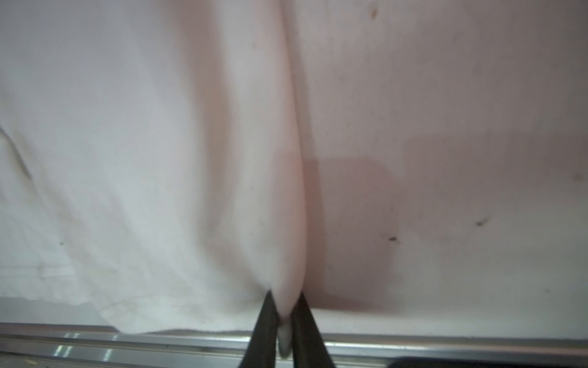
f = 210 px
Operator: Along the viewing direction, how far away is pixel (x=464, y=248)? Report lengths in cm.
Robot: 6.8 cm.
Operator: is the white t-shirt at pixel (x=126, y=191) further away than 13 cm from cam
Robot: No.
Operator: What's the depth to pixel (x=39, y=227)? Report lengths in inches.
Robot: 3.7 in.
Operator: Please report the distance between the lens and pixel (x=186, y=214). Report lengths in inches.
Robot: 2.9 in.
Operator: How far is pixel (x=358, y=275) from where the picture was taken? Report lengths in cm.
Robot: 8.2 cm.
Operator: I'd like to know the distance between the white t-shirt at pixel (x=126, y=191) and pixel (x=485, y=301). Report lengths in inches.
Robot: 5.4 in.
